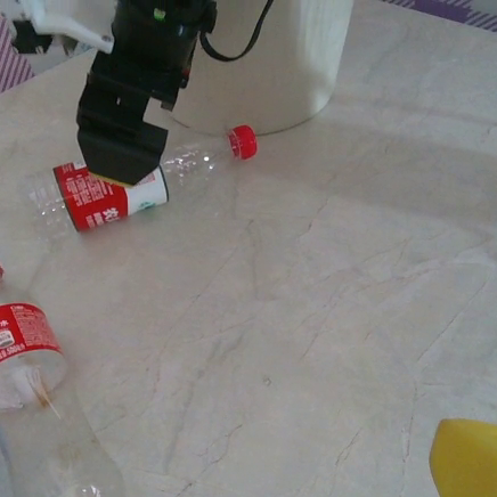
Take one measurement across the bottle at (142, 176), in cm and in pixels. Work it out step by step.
True span ≈ 21.7 cm
Edges: (34, 210), (255, 141)
Span in pixels = √((255 − 34)² + (210 − 141)²) = 232 px
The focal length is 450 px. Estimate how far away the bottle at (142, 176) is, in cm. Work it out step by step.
Distance from the camera = focal length × true span ÷ span in pixels = 450 × 21.7 ÷ 232 = 42.1 cm
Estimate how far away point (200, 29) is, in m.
0.29
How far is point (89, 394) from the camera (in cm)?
33.0
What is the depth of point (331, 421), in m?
0.30
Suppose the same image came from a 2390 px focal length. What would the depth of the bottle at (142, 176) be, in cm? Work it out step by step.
Distance from the camera = focal length × true span ÷ span in pixels = 2390 × 21.7 ÷ 232 = 223.5 cm
